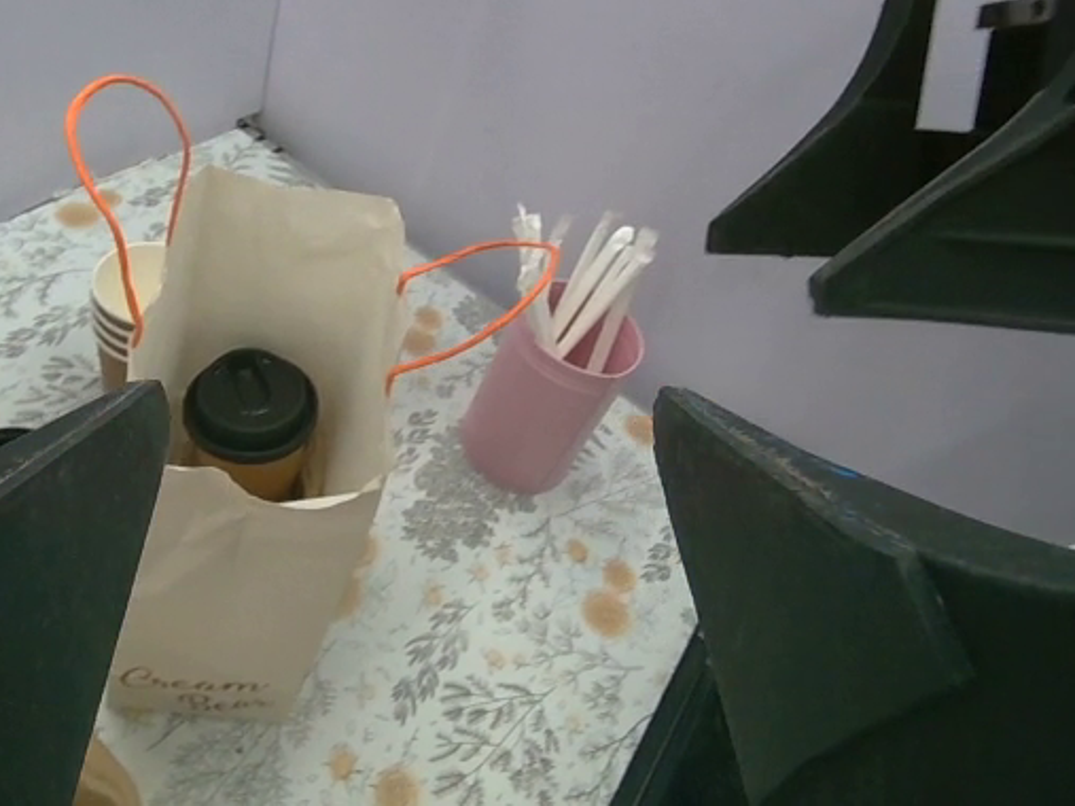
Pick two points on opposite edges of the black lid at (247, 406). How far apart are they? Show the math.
True size: about 8.5 cm
Edges: (193, 379), (309, 437)
Apparent size = sqrt((309 - 193)^2 + (437 - 379)^2) = 130 px
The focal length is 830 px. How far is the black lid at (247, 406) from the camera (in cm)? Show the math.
Distance from the camera = focal length * true size / apparent size = 830 * 8.5 / 130 = 54.3 cm
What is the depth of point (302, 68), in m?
0.973
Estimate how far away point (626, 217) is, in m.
0.804
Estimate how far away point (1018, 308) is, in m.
0.224
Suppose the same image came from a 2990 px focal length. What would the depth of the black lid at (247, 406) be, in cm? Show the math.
Distance from the camera = focal length * true size / apparent size = 2990 * 8.5 / 130 = 195.5 cm
